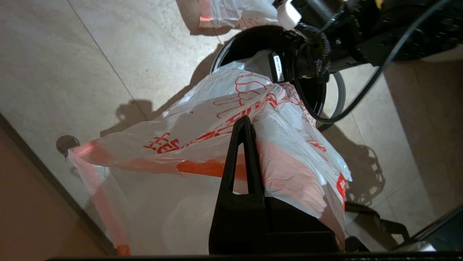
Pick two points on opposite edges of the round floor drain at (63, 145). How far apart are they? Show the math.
Actual size ≈ 5.9 cm
Edge pixels: (58, 151), (74, 137)
Size in pixels = sqrt((74 - 58)^2 + (151 - 137)^2) = 21 px
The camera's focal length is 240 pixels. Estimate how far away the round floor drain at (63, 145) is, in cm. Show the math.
Depth = focal length * actual size / size in pixels = 240 * 5.9 / 21 = 67.4 cm
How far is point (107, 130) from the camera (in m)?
0.682
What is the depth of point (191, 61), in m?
0.699
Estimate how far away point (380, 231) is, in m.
0.642
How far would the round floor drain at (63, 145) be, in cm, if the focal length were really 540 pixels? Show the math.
Depth = focal length * actual size / size in pixels = 540 * 5.9 / 21 = 151.7 cm
